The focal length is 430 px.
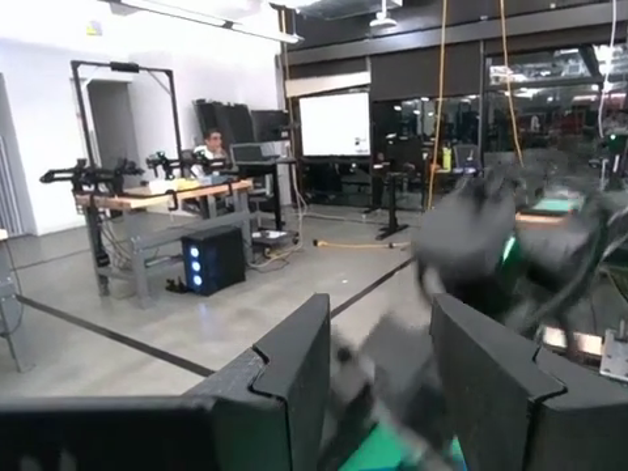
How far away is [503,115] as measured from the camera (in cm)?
423.7

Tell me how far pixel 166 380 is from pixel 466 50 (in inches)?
164.86

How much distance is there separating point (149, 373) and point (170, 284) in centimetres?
122.5

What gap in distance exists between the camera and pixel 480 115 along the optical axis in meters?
4.297

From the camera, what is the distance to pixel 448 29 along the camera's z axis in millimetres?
4413

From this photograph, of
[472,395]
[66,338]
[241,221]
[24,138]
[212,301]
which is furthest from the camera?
[24,138]

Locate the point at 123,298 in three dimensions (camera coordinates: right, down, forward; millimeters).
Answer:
(-1439, 484, 3302)

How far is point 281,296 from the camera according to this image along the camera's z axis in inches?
125.43

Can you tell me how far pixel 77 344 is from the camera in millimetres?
2649

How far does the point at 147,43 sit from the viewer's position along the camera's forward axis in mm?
4907

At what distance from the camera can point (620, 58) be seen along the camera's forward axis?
353.3 cm

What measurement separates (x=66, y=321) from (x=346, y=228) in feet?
9.674

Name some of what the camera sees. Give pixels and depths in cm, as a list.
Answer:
- desk [181, 192]: 317.3 cm

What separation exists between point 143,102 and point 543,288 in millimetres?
4807

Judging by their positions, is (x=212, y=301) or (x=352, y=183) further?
(x=352, y=183)

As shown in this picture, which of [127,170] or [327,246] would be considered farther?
[327,246]

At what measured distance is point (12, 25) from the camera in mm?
4463

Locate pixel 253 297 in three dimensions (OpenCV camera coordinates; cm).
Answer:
(-44.8, 46.4, 319.2)
